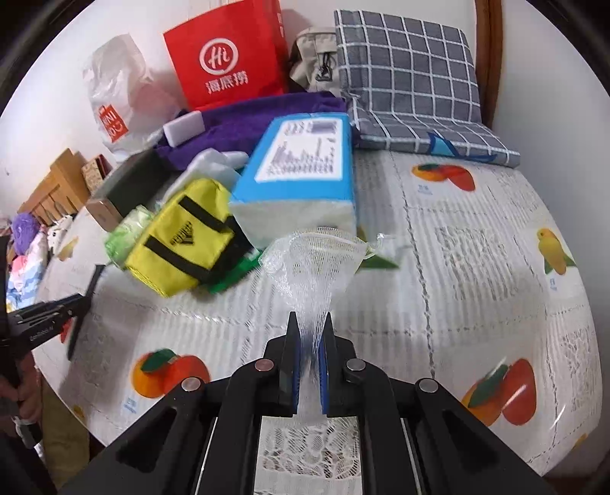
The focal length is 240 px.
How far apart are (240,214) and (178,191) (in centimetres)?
7.3

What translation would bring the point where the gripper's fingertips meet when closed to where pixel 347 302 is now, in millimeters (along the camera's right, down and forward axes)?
(25, -6, 31)

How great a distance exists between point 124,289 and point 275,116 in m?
0.384

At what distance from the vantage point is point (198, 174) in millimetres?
191

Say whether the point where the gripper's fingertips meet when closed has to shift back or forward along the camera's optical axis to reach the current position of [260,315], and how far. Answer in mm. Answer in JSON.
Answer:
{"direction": "forward", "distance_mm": 33}

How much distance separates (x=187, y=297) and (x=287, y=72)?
1.528ft

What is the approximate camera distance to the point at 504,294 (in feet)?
0.466

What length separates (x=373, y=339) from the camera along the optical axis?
0.468 feet

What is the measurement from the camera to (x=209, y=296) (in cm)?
17.6

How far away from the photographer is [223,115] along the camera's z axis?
0.410 m

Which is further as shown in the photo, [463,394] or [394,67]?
[394,67]

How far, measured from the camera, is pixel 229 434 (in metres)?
0.043

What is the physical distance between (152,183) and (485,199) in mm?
446

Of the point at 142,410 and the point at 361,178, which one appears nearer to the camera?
the point at 142,410

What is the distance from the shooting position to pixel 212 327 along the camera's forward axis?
0.528ft

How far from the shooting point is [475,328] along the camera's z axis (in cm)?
13.2

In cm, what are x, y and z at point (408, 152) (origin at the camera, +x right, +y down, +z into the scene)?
(12.7, -13.8, 26.2)

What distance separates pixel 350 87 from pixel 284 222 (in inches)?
11.86

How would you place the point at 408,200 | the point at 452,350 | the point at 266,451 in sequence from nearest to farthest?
the point at 266,451, the point at 452,350, the point at 408,200

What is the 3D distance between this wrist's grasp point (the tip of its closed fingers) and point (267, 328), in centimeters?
4.3

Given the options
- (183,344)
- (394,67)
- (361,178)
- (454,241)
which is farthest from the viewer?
(394,67)

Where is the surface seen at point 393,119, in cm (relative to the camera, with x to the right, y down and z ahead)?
(12.7, -21.3, 29.6)

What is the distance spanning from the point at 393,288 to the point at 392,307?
0.050ft

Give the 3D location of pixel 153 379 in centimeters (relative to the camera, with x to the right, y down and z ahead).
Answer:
(-12.4, 9.5, 13.8)

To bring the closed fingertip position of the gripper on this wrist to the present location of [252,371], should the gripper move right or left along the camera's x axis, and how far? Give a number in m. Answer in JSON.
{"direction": "left", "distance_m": 0.020}

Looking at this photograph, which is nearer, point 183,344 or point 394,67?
point 183,344

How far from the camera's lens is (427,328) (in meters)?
0.140
